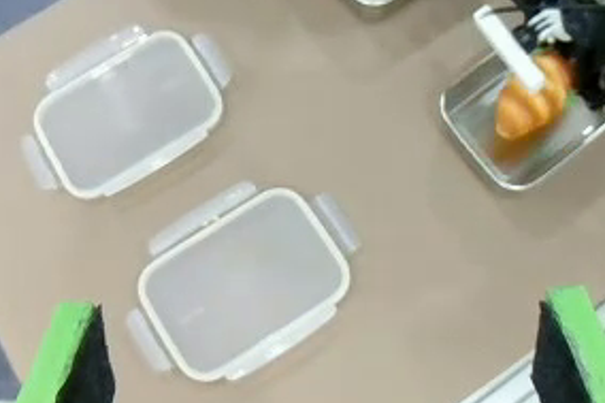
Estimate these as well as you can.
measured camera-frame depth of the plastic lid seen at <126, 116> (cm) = 79.0
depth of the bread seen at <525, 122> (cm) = 69.5
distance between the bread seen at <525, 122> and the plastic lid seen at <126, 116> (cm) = 40.2
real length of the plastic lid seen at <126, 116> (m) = 0.193
